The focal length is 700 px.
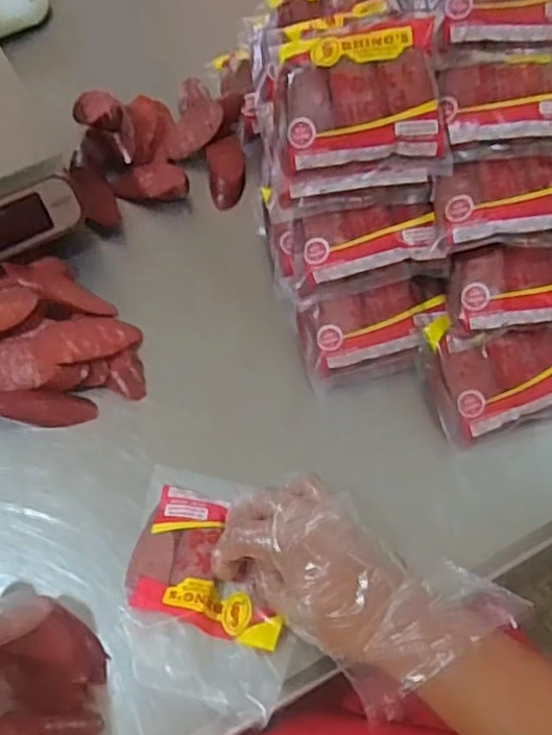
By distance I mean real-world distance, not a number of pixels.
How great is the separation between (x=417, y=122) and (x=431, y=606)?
36.5 cm

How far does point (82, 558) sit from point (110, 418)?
0.120m

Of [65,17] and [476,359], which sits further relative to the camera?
[65,17]

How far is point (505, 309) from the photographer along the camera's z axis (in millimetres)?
566

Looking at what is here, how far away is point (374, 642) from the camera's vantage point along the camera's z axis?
447 millimetres

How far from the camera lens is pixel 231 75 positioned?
29.09 inches

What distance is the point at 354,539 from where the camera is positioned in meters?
0.483

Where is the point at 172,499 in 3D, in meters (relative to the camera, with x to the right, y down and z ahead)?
(-0.083, 0.107, 0.559)

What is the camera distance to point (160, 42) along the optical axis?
0.864 metres

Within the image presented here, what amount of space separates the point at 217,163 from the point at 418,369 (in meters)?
0.297

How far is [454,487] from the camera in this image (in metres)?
0.565

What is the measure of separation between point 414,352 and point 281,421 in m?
0.131

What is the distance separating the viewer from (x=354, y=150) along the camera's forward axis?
57.4 cm

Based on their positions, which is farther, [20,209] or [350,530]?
[20,209]

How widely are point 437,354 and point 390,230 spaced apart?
0.357ft

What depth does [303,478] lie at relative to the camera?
1.736 ft

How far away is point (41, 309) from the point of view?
0.618m

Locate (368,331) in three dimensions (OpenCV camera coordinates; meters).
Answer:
(0.078, -0.030, 0.594)

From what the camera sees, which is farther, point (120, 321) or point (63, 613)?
point (120, 321)

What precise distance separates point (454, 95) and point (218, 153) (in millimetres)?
248

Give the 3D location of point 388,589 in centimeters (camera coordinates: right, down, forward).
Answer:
(7.6, 15.0, 46.1)

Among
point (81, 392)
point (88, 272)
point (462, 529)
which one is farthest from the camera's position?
point (88, 272)

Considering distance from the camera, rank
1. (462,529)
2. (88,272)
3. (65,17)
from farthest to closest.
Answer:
(65,17) → (88,272) → (462,529)
